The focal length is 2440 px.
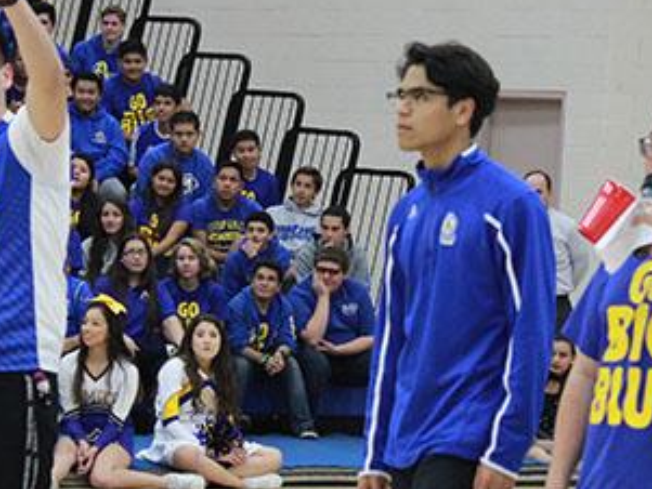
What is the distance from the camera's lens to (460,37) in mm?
19073

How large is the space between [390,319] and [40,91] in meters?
1.06

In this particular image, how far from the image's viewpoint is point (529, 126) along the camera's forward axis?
1873 cm

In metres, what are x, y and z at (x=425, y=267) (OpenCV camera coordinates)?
(0.21, 0.05, 5.20)

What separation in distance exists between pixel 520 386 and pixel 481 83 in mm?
667

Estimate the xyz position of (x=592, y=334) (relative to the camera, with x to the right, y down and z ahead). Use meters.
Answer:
(0.52, 0.18, 4.81)

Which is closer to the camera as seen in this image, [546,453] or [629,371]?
[629,371]

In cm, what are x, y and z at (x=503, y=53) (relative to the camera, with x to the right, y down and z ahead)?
(136, -147, 1879)

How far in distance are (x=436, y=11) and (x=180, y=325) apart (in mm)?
5237

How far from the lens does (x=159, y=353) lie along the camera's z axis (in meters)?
14.8

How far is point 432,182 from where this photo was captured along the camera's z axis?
17.3 feet

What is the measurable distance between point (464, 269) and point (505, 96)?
45.1ft

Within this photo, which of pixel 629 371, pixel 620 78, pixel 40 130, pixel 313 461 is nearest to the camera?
pixel 629 371

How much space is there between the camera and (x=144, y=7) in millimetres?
19648

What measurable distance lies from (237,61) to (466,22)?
2.15 m

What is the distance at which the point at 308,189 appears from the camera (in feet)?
55.4

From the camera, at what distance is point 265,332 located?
1553 centimetres

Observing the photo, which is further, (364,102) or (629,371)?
(364,102)

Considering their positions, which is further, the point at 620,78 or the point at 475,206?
the point at 620,78

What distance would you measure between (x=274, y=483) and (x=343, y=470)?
849mm

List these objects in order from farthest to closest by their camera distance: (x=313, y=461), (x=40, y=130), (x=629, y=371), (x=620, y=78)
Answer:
(x=620, y=78) → (x=313, y=461) → (x=40, y=130) → (x=629, y=371)

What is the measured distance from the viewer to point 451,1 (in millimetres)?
19104

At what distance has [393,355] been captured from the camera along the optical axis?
5252 mm
